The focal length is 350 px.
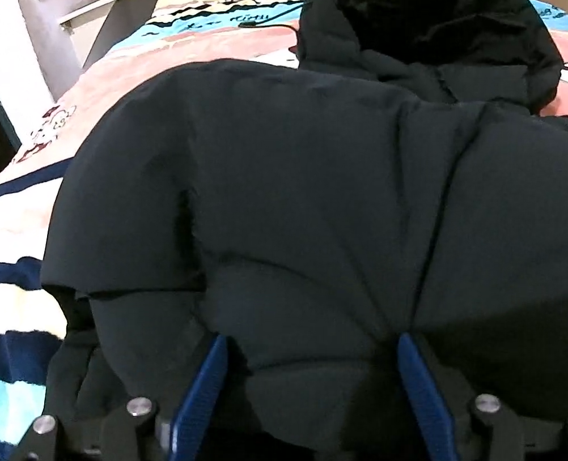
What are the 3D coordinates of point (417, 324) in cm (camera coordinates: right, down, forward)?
(4.5, 3.2, 11.0)

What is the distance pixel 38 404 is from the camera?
14.9 cm

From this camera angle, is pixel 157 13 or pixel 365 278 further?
pixel 157 13

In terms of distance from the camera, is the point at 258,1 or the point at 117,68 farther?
the point at 258,1

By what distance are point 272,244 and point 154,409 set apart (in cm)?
7.1

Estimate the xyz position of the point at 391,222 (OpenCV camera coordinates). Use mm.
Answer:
(38, -3, 118)

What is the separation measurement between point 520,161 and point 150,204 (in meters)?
0.145

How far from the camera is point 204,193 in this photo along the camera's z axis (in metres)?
0.133

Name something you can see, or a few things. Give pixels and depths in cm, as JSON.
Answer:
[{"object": "big black puffy jacket", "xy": [318, 176], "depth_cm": 12.4}]

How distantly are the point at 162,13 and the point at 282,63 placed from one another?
0.901 metres

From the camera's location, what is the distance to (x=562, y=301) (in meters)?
0.088

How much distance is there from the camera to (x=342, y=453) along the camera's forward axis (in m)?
0.100

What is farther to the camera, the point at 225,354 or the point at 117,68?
the point at 117,68

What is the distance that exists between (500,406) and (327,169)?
0.095 metres

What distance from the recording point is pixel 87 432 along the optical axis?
0.211ft

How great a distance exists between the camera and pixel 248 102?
0.432 ft

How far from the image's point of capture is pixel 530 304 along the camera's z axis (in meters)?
0.093

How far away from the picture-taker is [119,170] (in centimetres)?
12.9
